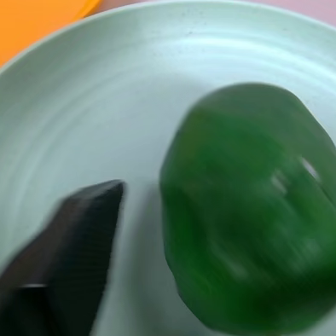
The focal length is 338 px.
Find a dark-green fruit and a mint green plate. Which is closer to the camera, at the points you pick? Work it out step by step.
Dark-green fruit: at (262, 212), depth: about 7.2 cm
Mint green plate: at (45, 119), depth: about 12.5 cm
Depths: 7.2 < 12.5
Closer to the camera: dark-green fruit
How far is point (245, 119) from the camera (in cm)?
8.5
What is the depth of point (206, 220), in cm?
7.6
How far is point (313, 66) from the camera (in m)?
0.160
